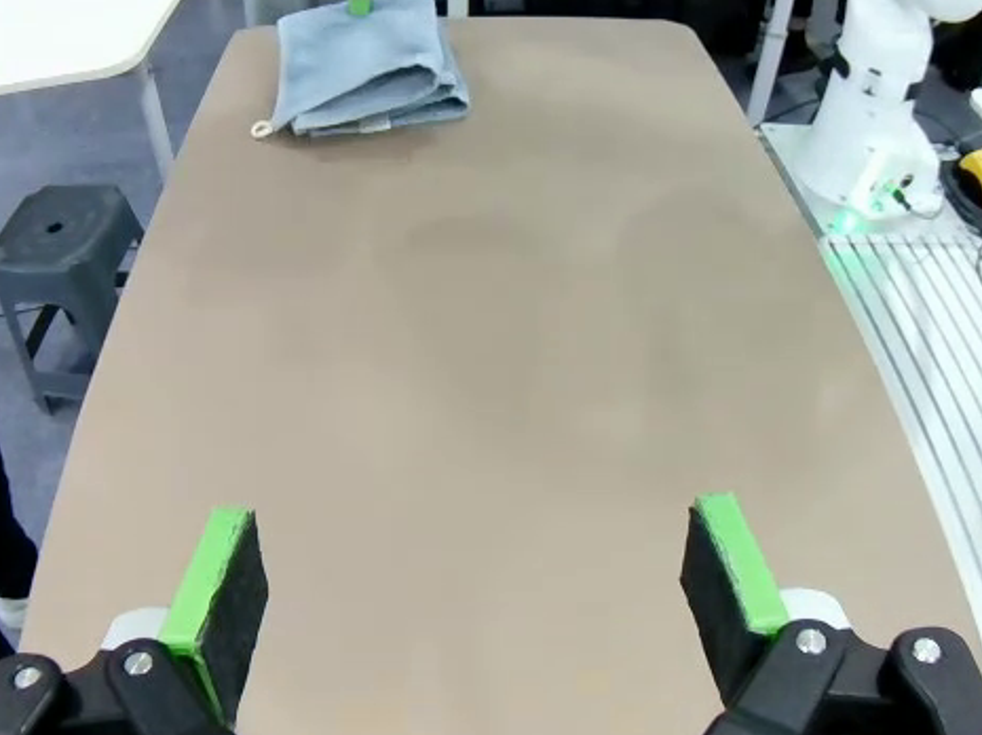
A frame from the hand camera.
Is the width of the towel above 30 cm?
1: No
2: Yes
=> 1
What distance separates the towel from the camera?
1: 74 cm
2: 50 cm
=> 1
